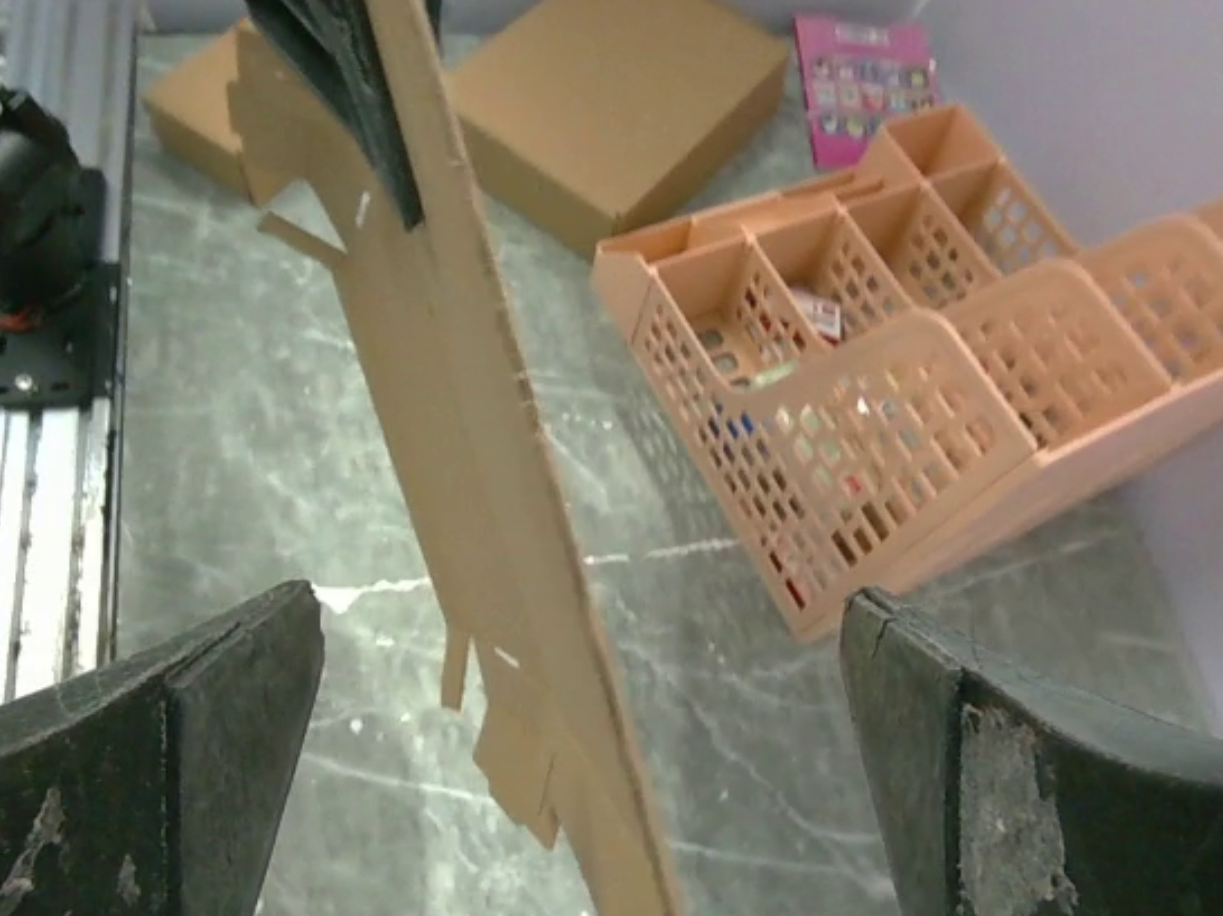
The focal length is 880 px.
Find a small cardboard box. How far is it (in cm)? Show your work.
Location: (614, 97)
Endpoints: (534, 8), (702, 184)
Span in pixels = sqrt((702 - 534)^2 + (184 - 8)^2) = 243 px
Actual span ≈ 19.9 cm
Depth = focal length * actual span / span in pixels = 880 * 19.9 / 243 = 72.1 cm
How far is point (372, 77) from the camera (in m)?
0.188
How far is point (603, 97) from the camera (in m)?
0.683
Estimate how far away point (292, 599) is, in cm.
13.8
